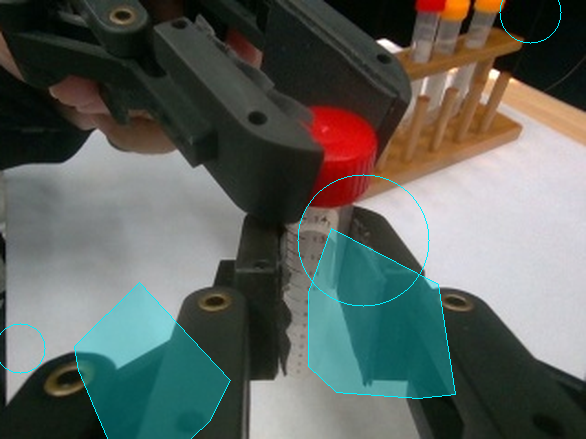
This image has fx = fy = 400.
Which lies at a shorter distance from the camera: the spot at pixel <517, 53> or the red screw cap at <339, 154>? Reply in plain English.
The closer one is the red screw cap at <339, 154>.
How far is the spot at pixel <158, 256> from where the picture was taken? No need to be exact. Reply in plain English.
The depth is 287 millimeters.
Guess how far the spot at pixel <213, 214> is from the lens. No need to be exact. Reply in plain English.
Approximately 318 millimeters.
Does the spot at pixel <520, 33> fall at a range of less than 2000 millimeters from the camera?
yes
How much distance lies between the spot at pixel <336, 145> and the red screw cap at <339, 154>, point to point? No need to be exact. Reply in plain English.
About 2 millimeters.
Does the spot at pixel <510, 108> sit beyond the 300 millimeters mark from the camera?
yes
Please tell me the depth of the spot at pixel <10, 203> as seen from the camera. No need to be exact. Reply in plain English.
About 328 millimeters from the camera.
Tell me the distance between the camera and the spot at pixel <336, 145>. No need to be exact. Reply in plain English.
Around 69 millimeters.
